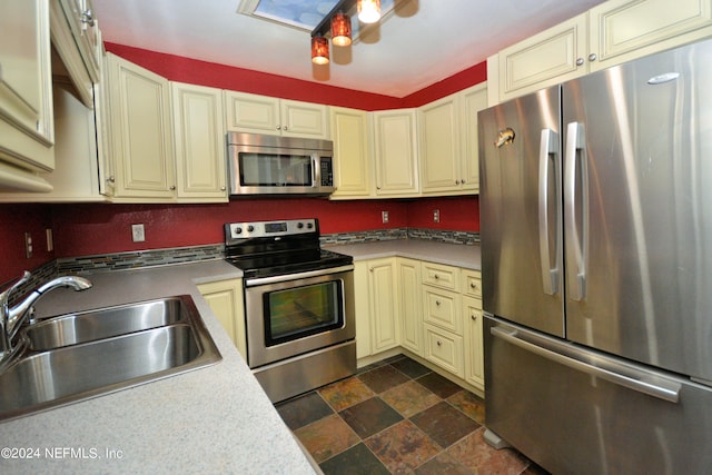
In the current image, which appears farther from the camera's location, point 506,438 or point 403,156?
point 403,156

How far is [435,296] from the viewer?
7.57 feet

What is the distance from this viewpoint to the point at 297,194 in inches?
96.9

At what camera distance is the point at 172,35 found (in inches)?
80.5

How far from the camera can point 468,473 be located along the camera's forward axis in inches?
61.0

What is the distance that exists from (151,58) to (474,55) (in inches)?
87.6

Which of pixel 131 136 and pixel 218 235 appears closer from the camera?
pixel 131 136

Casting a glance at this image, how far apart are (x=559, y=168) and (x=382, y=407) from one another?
165 cm

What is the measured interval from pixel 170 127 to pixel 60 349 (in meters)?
1.48

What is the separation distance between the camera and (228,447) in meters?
0.55

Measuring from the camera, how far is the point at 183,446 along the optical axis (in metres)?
0.56

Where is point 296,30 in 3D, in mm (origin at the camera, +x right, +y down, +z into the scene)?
(-360, -1253, 2037)

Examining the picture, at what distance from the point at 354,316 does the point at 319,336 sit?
0.30 m

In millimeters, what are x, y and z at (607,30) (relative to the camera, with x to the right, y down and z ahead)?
(1004, -824, 1340)

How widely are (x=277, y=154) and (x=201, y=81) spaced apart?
757mm

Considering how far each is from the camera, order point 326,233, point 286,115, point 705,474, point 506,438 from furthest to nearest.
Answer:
1. point 326,233
2. point 286,115
3. point 506,438
4. point 705,474

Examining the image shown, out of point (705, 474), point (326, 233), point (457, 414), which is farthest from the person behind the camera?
point (326, 233)

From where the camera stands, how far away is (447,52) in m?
2.40

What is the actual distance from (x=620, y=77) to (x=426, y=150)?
5.49 ft

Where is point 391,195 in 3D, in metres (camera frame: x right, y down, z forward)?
(0.30, -0.36, 2.86)

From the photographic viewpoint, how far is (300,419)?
199cm

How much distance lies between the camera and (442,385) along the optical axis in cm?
230

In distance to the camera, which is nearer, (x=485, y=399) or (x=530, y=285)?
(x=530, y=285)
